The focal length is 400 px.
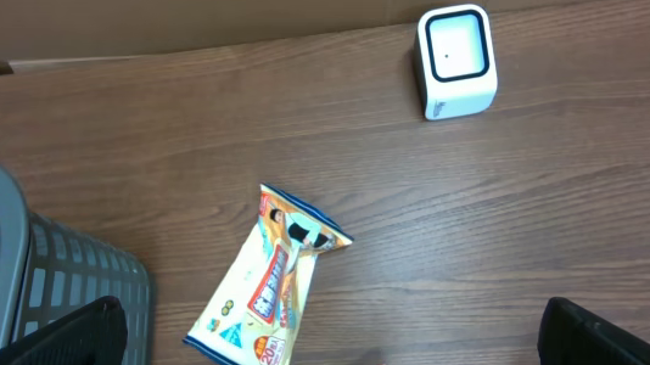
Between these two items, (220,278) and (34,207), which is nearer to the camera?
(220,278)

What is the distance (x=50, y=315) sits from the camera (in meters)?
0.296

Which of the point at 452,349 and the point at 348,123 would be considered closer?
the point at 452,349

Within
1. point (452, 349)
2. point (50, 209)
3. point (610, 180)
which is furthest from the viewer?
point (50, 209)

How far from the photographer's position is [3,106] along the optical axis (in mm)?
623

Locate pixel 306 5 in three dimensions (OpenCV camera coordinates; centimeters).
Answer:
(-2.7, -25.2, 55.9)

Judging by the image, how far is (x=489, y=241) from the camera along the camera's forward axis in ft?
1.637

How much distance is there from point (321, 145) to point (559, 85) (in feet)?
1.127

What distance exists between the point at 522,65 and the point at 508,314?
34.5 centimetres

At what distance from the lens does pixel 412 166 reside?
1.757 ft

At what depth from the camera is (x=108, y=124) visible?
0.597 metres

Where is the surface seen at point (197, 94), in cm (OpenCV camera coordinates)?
(-19.2, -13.4, 59.7)

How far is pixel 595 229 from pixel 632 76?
0.232 meters

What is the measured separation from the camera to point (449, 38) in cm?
49.4

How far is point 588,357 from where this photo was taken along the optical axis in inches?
2.84

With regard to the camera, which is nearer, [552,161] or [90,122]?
[552,161]

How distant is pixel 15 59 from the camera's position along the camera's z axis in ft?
2.227

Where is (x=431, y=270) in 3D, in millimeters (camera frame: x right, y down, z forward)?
(134, 111, 495)

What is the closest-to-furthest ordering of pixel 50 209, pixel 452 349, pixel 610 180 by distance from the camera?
1. pixel 452 349
2. pixel 610 180
3. pixel 50 209

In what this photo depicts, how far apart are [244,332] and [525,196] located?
391mm

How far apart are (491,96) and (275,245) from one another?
332 millimetres

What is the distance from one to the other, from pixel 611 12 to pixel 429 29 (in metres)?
0.308

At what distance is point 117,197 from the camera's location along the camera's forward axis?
1.840 ft
